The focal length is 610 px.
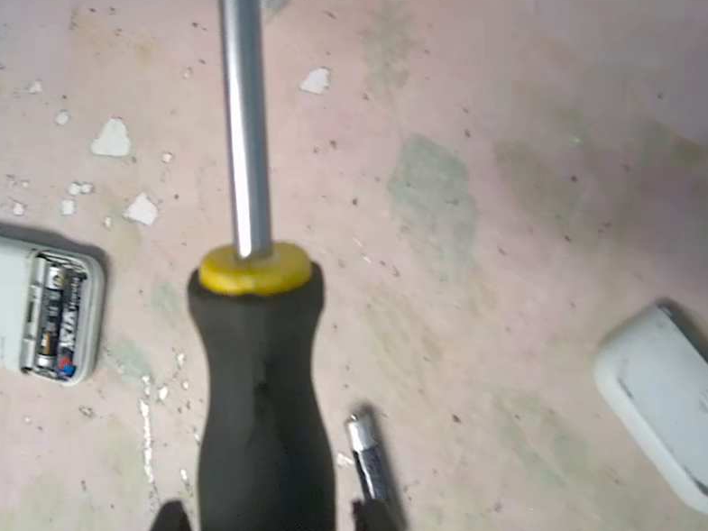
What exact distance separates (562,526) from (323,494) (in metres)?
0.169

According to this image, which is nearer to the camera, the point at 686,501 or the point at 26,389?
the point at 686,501

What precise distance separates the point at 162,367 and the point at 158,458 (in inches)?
1.41

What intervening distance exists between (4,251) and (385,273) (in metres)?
0.175

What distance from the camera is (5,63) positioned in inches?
11.12

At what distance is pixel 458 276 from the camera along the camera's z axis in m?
0.231

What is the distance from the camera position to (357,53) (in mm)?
237

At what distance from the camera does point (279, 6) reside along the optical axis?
0.243 meters

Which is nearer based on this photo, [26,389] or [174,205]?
[174,205]

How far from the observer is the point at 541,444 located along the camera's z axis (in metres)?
0.227

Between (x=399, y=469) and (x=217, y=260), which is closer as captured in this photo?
(x=217, y=260)

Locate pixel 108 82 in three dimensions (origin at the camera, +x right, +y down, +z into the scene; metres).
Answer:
(-0.116, -0.080, 0.267)

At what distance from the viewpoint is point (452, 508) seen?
0.769 feet

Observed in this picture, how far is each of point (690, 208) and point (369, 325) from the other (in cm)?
11.2

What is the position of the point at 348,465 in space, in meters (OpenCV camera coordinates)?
(-0.004, 0.069, 0.243)

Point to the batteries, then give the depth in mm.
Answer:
[61,318], 261 mm

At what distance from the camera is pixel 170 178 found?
25.9cm

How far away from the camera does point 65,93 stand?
0.896 feet

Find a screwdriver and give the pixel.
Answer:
(258, 367)
